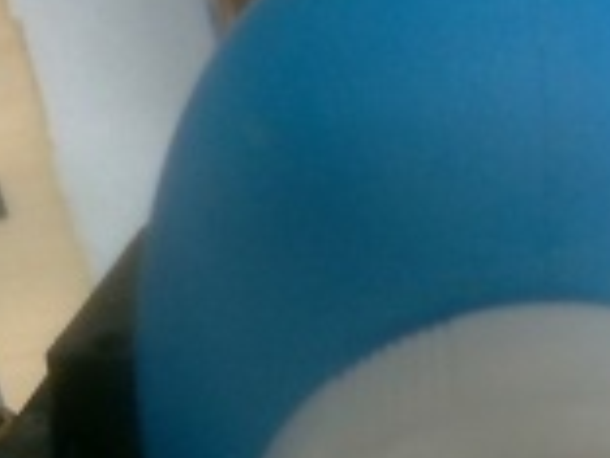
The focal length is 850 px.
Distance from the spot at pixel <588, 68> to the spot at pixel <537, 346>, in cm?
2.7cm

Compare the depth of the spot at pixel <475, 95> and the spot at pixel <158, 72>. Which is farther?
The spot at pixel <158, 72>

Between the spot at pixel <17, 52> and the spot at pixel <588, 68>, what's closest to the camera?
The spot at pixel <588, 68>

